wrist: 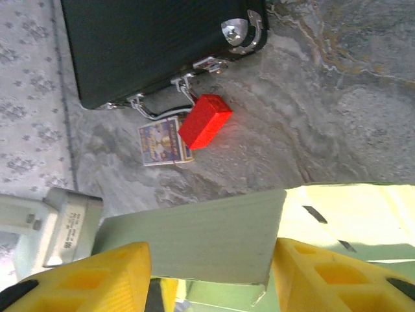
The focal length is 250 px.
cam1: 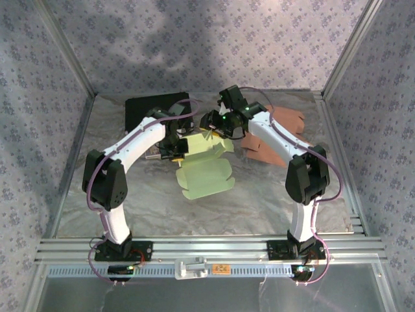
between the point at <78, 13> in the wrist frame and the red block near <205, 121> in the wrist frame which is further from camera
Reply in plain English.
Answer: The point at <78, 13> in the wrist frame is farther.
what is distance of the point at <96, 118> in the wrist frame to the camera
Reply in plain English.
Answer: The depth is 49.0cm.
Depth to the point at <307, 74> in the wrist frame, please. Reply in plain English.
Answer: 22.7cm from the camera.
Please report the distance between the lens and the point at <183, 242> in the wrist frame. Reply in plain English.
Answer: That's 11.9cm.
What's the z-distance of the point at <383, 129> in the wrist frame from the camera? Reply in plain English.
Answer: The point at <383, 129> in the wrist frame sits about 19.6cm away.
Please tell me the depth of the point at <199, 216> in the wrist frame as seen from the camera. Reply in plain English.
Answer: Depth: 12.7cm.
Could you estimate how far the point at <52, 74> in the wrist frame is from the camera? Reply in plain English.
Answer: The depth is 58.3cm.
